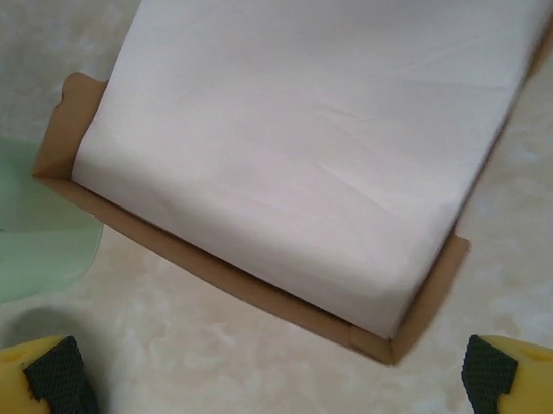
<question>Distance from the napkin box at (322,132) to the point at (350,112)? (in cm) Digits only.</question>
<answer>1.7</answer>
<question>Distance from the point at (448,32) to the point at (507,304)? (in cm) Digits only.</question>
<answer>14.2</answer>
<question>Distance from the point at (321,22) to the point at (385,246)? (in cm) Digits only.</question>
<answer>11.9</answer>
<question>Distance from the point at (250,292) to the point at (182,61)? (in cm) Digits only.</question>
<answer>13.2</answer>
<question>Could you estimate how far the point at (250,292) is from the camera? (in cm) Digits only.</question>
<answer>19.4</answer>
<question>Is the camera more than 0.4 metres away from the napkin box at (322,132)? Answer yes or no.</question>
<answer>no</answer>
